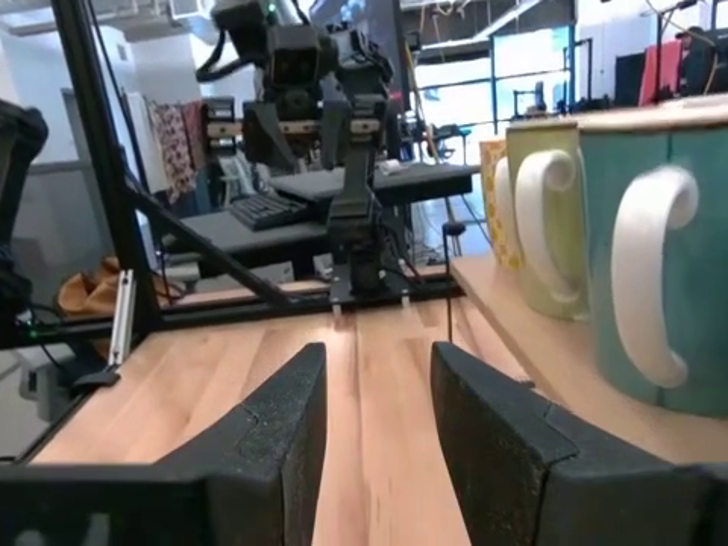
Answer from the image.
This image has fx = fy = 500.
**After a 1 in push forward along its pointing axis, is the end effector still shy of the mug near x=686, y=164? Yes or no?**
Yes

**Side of the mug near x=686, y=164 with respect to the end effector: left or right?**
Right

